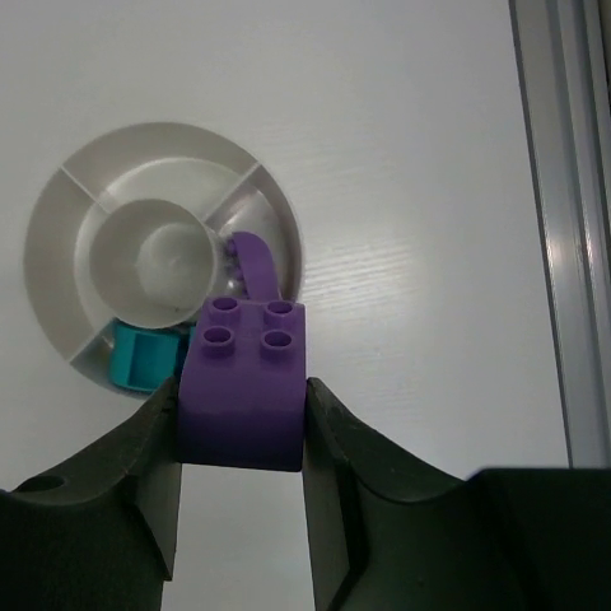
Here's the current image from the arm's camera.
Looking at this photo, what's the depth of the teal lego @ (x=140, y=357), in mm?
275 millimeters
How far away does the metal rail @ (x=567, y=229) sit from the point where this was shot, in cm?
35.9 centimeters
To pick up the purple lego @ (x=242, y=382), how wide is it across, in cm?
3.1 centimeters
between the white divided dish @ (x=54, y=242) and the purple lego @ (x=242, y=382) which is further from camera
the white divided dish
